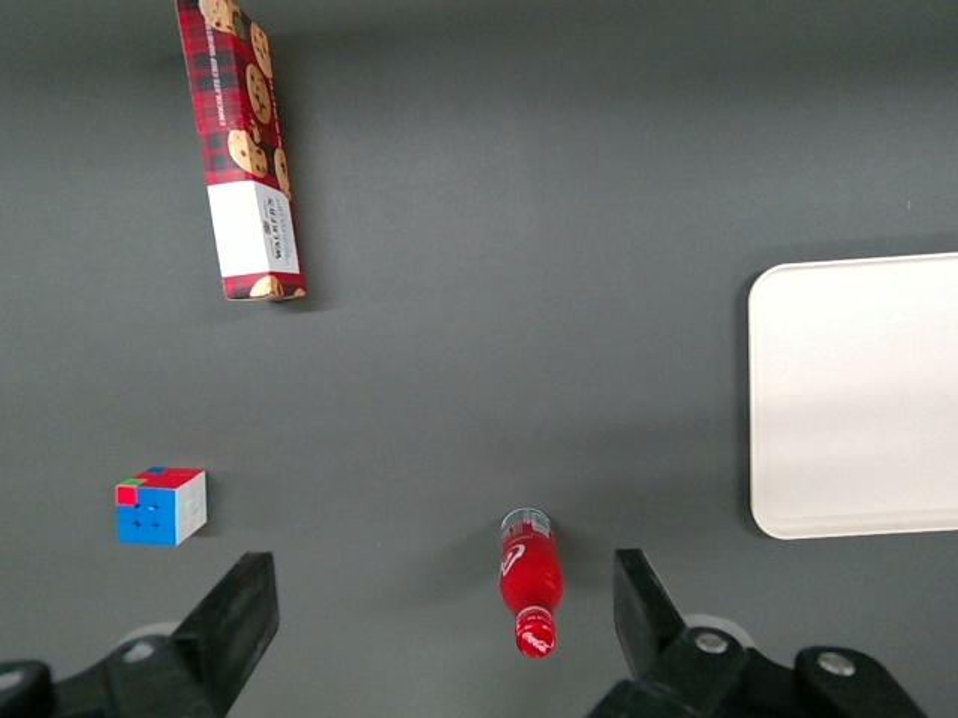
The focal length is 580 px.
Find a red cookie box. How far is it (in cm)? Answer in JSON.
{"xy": [243, 150], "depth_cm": 44.8}
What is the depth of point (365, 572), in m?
0.587
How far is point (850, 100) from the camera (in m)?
0.523
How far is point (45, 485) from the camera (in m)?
0.583
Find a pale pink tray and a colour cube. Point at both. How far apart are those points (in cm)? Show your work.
Pale pink tray: pixel (861, 389), depth ≈ 55.3 cm
Colour cube: pixel (157, 507), depth ≈ 54.0 cm
Offset in the image plane ≈ 67.6 cm
Depth offset = 55.3 − 54.0 = 1.3 cm
Total distance = √(offset in the image plane² + depth offset²) = √(67.6² + 1.3²) = 67.6 cm
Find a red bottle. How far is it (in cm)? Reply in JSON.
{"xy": [532, 585], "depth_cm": 44.7}
